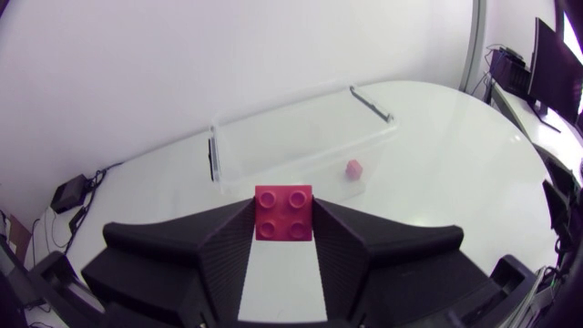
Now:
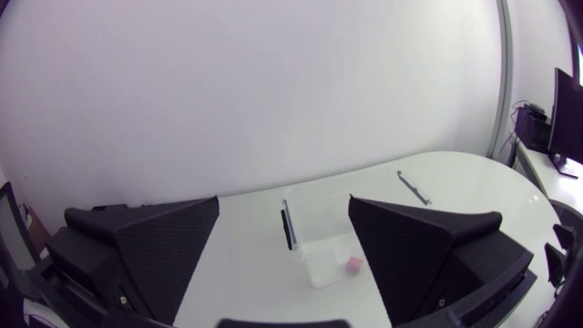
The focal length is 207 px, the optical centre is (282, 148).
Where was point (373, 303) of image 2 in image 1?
hidden
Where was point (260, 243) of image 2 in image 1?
[206, 185]
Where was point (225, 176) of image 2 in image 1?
[169, 120]
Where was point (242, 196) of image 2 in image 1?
[189, 139]
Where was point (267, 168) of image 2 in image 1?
[210, 104]
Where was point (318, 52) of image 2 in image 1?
out of view
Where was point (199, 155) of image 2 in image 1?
[140, 102]
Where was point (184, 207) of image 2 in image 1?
on the gripper
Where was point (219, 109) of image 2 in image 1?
[151, 49]
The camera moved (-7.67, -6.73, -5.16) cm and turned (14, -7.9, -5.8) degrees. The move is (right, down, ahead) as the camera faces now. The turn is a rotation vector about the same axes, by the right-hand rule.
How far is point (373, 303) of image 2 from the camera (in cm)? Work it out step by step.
In image 1: hidden, so can't triangulate
Depth by eye ≈ 30.7 cm
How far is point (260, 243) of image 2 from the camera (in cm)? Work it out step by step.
In image 1: (206, 185)
Lens distortion: too large to triangulate
Depth by eye ≈ 51.0 cm
